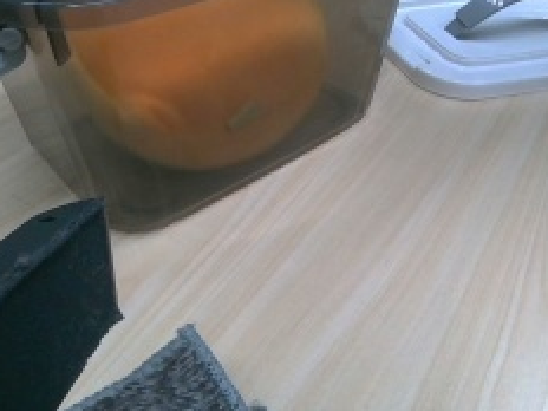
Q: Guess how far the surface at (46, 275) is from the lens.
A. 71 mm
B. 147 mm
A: A
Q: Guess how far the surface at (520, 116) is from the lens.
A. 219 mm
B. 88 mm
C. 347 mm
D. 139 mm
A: C
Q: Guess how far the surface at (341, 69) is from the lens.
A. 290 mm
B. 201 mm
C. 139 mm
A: A
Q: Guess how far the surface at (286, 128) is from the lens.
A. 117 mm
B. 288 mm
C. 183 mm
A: B
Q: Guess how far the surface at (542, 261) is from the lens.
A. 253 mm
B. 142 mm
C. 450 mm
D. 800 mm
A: A
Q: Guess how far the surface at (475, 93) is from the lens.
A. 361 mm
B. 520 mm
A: A
